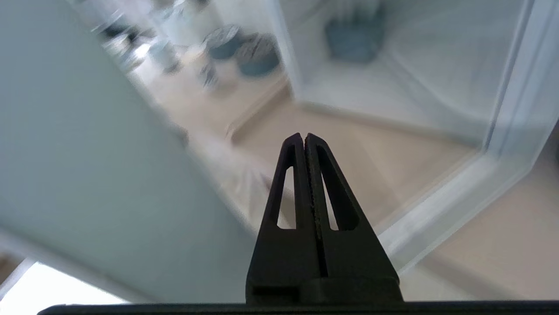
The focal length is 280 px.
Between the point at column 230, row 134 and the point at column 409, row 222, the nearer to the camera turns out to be the point at column 409, row 222.
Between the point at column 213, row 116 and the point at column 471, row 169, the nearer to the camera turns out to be the point at column 471, row 169.
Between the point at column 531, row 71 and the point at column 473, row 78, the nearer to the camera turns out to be the point at column 531, row 71.
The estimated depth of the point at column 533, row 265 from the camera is 30.0 cm.
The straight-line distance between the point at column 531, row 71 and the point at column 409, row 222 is 20.7 cm.
